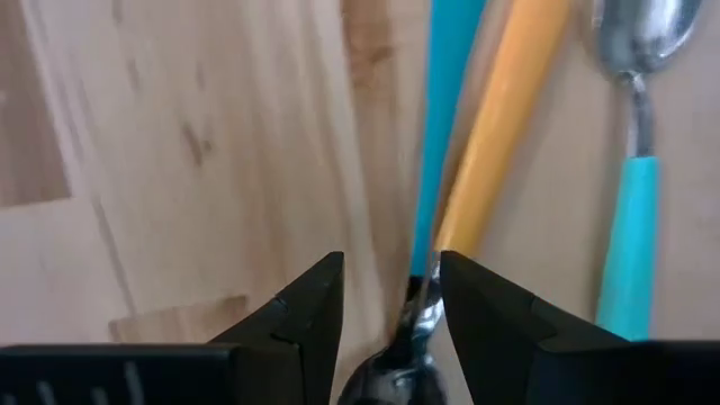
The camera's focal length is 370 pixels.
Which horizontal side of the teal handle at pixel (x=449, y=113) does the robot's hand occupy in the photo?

left

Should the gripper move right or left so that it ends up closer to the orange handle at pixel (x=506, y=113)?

right

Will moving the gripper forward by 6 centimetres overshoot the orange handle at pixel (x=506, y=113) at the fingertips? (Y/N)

Y

